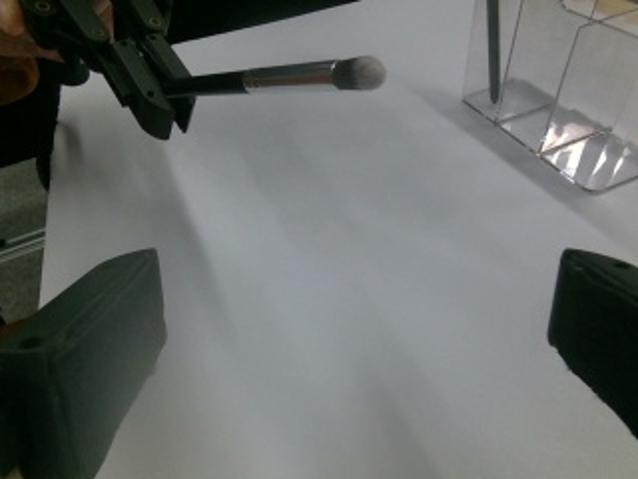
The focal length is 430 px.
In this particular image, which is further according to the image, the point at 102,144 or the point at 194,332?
the point at 102,144

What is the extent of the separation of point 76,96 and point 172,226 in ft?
0.757

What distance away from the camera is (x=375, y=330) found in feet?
0.659

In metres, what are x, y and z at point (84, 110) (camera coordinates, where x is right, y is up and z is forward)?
(-0.207, 0.114, 0.380)

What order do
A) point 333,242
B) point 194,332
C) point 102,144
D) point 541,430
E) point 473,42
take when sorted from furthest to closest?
point 102,144 > point 473,42 > point 333,242 > point 194,332 > point 541,430

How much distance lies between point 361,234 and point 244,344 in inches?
3.47

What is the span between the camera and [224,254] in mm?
243

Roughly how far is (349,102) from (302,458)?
26.1 centimetres

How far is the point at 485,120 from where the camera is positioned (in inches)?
12.00

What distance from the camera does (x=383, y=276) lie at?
8.71 inches

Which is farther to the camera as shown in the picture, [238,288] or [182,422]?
[238,288]

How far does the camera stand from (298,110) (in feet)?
1.119

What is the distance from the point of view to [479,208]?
247mm

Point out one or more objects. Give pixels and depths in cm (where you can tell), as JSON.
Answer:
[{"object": "clear acrylic organizer", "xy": [585, 90]}, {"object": "makeup brush", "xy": [286, 76], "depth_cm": 12.0}]

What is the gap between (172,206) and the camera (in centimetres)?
27.6

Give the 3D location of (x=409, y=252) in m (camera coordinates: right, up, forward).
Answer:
(0.048, -0.007, 0.230)

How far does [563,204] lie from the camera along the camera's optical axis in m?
0.243

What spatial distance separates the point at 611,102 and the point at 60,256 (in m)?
0.310
